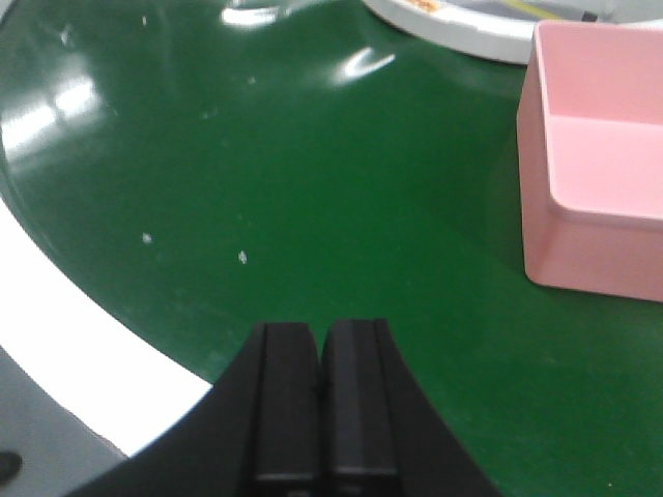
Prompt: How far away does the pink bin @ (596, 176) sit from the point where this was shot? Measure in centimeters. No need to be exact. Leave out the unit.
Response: 46

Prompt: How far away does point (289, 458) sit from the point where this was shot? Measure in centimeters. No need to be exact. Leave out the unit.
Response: 8

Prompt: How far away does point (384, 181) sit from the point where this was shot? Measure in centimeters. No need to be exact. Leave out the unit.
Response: 48

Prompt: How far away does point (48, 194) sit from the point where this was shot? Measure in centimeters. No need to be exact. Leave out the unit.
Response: 47

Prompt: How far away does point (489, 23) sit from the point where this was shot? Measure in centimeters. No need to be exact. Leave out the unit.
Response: 58

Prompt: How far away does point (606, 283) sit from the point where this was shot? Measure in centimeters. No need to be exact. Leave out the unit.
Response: 37

